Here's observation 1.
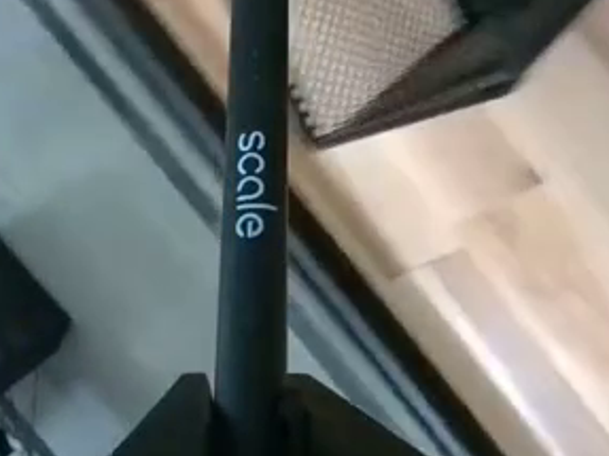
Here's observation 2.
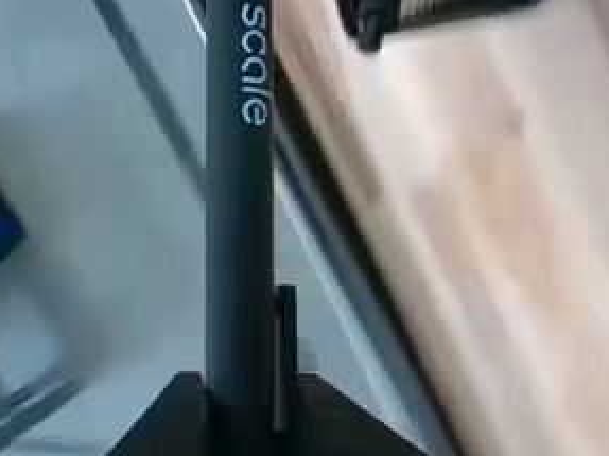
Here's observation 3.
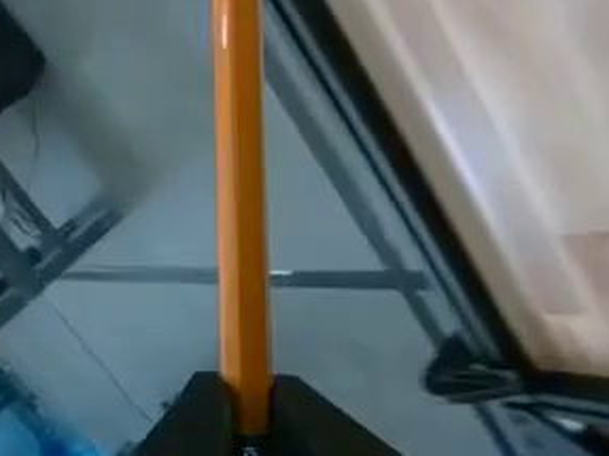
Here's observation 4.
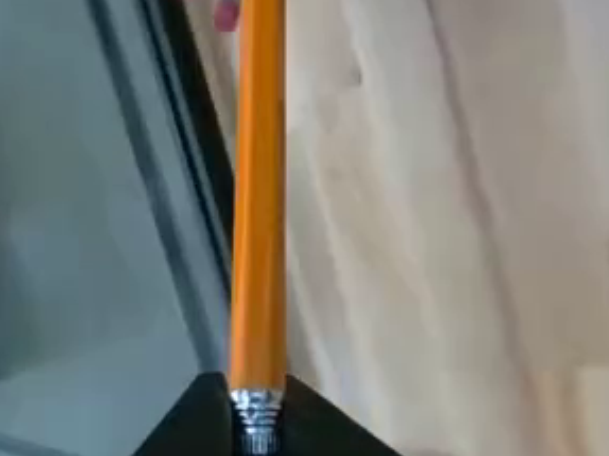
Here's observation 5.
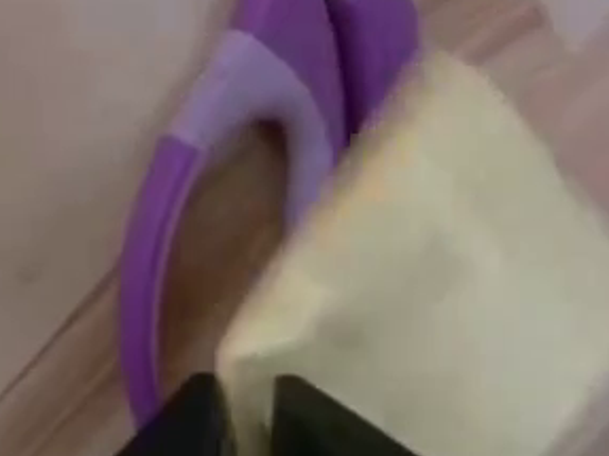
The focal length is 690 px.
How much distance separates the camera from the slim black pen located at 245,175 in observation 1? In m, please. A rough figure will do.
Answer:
0.11
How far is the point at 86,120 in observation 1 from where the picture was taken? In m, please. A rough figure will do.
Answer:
1.72
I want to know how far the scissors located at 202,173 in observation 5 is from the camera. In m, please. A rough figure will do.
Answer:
0.11
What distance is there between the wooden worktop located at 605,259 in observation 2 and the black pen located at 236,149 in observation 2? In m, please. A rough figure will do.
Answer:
0.24
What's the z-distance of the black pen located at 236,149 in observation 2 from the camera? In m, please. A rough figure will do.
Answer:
0.10
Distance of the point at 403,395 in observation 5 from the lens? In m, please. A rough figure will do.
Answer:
0.11
